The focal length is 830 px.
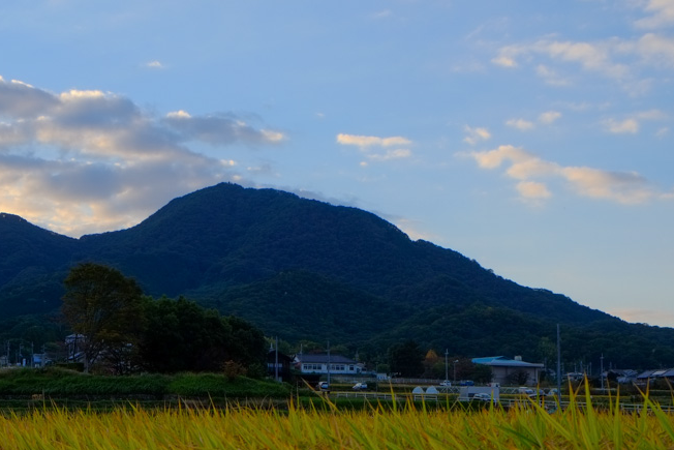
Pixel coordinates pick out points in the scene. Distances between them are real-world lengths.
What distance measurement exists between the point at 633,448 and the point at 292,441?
186 cm

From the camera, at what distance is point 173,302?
56.7 m

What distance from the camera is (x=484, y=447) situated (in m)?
3.30

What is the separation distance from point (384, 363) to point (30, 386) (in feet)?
136

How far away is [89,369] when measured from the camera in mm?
49715

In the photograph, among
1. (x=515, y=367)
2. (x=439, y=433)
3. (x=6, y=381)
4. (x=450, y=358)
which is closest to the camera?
(x=439, y=433)

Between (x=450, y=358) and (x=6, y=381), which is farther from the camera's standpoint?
(x=450, y=358)

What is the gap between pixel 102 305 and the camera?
50988mm

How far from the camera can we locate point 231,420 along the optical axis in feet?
18.1

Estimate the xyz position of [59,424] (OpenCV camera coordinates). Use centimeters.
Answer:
(-202, 145, 591)

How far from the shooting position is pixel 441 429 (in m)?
3.93

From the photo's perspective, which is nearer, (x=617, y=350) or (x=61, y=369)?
(x=61, y=369)

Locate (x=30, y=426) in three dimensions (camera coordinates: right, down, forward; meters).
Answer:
(-2.42, 1.59, 6.43)

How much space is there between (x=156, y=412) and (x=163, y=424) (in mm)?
1305

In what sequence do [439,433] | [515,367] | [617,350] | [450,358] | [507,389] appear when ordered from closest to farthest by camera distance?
[439,433]
[507,389]
[515,367]
[617,350]
[450,358]

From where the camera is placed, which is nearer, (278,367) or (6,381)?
(6,381)

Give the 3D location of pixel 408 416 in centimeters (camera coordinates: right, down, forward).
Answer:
(38, 103, 441)

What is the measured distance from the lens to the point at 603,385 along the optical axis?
144 inches

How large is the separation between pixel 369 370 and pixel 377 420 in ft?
246

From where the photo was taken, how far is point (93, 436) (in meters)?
4.92

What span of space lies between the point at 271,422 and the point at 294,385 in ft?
126

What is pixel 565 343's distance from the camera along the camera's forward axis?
222ft

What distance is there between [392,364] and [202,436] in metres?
59.0
